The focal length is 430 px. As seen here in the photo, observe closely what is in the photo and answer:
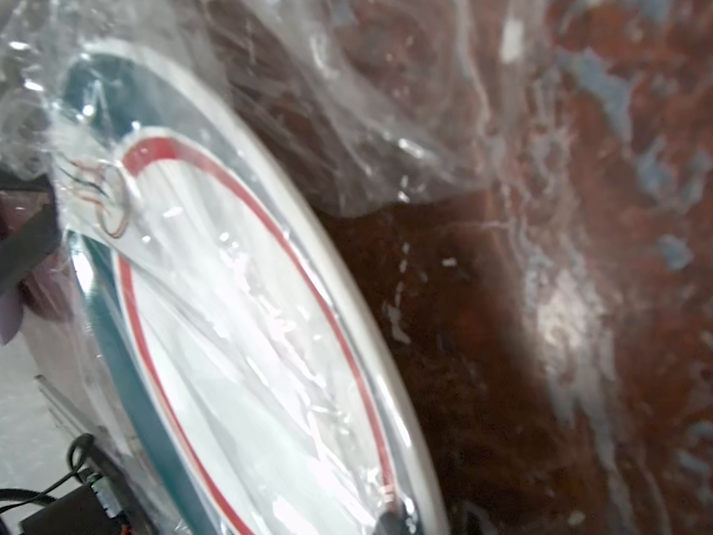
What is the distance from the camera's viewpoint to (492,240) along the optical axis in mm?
65

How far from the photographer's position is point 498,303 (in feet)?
0.223

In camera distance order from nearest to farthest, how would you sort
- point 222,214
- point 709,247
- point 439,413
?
point 709,247, point 439,413, point 222,214

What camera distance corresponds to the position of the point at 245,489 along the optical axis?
0.164 metres

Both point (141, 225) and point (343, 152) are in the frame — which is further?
point (141, 225)

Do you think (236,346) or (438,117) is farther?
(236,346)

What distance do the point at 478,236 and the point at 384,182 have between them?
0.021m

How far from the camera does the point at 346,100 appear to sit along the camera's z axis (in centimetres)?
7.9

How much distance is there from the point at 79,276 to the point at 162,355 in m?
0.053

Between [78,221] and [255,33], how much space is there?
0.385ft

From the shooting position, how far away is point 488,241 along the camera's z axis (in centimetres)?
6.6

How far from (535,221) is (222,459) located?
156 millimetres

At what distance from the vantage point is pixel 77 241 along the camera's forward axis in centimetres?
18.5

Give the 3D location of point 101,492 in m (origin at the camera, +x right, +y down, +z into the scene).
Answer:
(-0.221, 0.187, 0.413)

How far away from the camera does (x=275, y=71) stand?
0.298 feet

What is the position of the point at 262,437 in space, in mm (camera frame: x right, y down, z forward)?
(-28, 50, 138)

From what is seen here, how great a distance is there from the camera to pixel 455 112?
0.209 feet

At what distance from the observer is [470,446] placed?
83 millimetres

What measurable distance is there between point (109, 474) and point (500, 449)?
438 millimetres

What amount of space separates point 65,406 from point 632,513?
63.4cm

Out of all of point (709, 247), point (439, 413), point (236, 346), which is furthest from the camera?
point (236, 346)

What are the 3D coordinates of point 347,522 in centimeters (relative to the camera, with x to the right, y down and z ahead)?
(-0.2, 6.2, 11.1)
